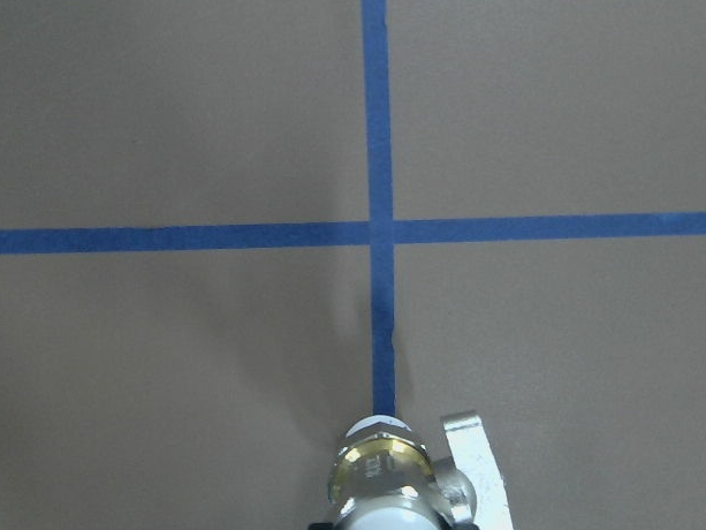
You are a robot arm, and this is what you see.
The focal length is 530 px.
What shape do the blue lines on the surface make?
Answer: A cross
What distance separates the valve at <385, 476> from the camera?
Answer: 176 mm
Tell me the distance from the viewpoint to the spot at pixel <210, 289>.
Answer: 224 mm
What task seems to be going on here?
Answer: Handling a metal fitting
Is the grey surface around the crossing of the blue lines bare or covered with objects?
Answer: It is bare around the crossing.
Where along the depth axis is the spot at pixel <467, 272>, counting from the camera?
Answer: 230 mm
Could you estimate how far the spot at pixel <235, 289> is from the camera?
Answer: 225 mm
